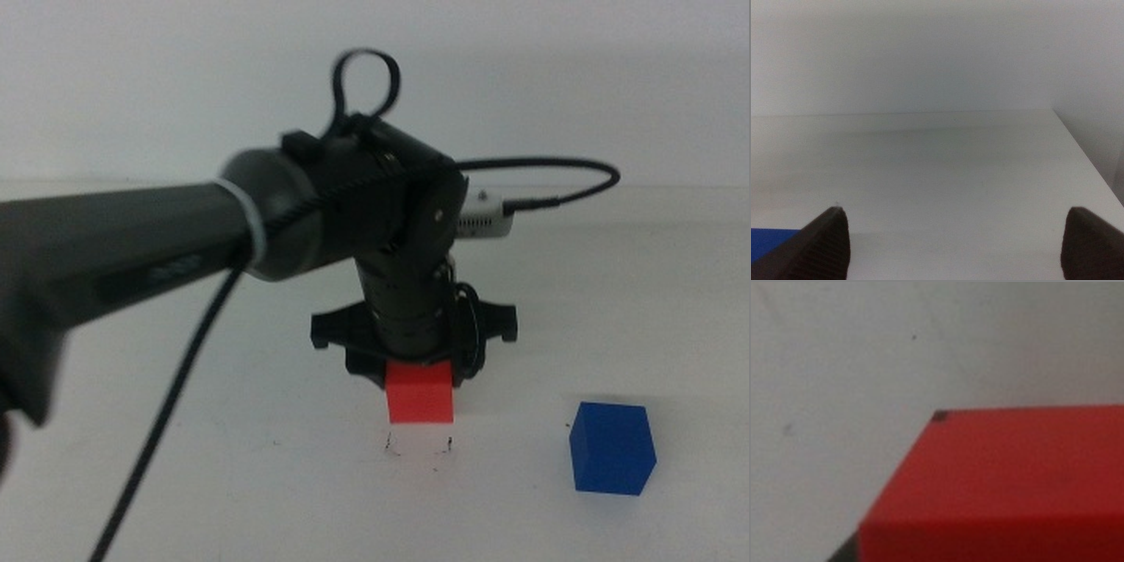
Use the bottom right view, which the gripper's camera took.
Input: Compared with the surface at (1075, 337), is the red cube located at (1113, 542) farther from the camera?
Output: No
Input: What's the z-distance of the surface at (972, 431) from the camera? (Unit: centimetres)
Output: ~14.4 cm
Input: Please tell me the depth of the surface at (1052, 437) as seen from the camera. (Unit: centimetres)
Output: ~14.0 cm
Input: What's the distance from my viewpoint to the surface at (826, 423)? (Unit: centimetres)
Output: ~18.2 cm
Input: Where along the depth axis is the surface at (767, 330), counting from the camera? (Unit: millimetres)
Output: ~179 mm
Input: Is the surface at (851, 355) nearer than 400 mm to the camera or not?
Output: Yes
